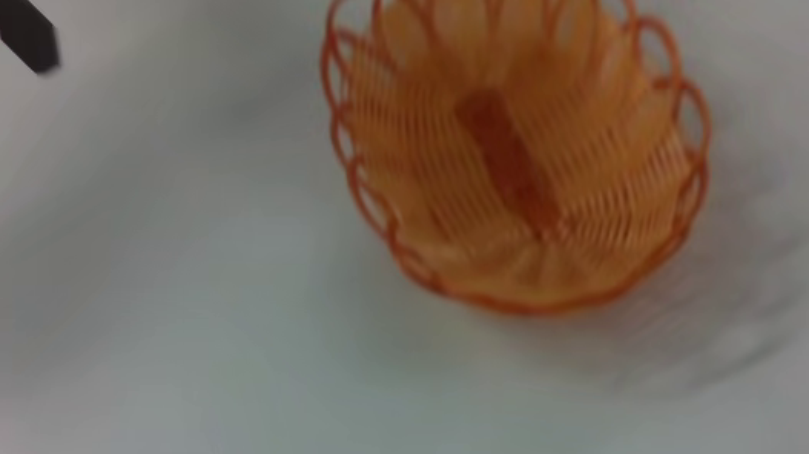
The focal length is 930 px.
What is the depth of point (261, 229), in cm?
38.8
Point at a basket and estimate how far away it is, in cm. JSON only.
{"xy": [522, 152], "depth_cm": 36.3}
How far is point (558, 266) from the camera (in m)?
0.335
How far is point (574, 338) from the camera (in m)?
0.337
